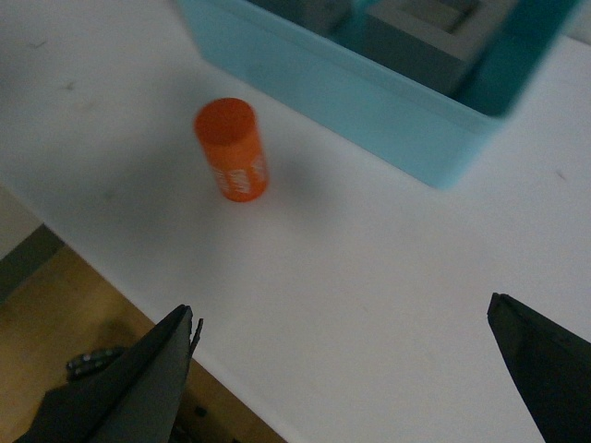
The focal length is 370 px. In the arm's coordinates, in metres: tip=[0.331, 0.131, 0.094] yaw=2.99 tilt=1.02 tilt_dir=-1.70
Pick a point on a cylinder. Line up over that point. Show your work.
Cylinder: at (233, 150)
Going straight down, the gripper lands at: (311, 379)
Error right in the image ≈ -0.056 m
Error up in the image ≈ 0.139 m
Image right, in the arm's axes = (cos(yaw), sin(yaw)) = (cos(2.99), sin(2.99)) = (-0.989, 0.151)
Image up, in the arm's axes = (-sin(yaw), cos(yaw)) = (-0.151, -0.989)
Move = error right · image right + error up · image up = -0.056 · (-0.989, 0.151) + 0.139 · (-0.151, -0.989) = (0.034, -0.146) m
New position = tip + move = (0.331, 0.131) + (0.034, -0.146) = (0.365, -0.015) m
Distance to move = √(0.034² + (-0.146)²) = 0.150 m
Lined up before the move (within 0.02 m)? 0.150 ≥ 0.02, so no
